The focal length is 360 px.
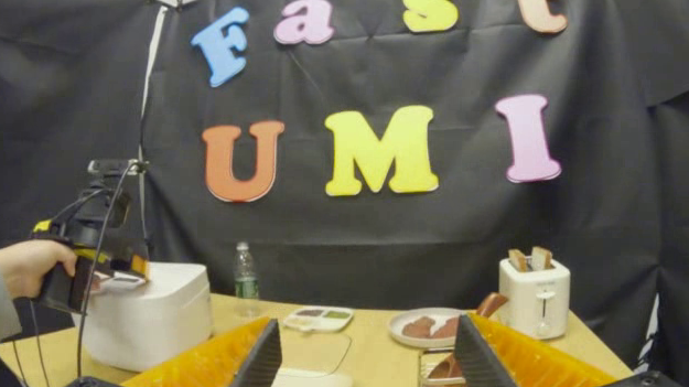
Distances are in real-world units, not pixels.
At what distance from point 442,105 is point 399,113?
5.67 inches

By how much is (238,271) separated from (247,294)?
0.075 m

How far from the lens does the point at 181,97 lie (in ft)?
4.232

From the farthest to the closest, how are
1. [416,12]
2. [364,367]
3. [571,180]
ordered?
[416,12]
[571,180]
[364,367]

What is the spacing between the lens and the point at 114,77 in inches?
42.28

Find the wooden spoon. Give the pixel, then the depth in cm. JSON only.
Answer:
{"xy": [491, 304], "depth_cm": 44.9}

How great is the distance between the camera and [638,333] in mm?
788

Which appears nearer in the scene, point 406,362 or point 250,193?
point 406,362

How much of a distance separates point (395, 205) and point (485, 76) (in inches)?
22.25

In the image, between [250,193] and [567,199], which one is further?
[250,193]

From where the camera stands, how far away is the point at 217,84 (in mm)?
1263

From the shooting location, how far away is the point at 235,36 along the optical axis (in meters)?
1.260

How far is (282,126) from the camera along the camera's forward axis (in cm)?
117.9

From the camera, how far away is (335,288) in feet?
3.601

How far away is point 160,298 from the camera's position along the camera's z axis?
490mm

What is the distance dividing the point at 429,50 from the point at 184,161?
1015mm

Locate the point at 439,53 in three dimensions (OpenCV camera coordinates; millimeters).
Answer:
(319, -538, 1076)

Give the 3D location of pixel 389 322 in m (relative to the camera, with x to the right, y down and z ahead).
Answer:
(0.102, 0.342, 0.765)
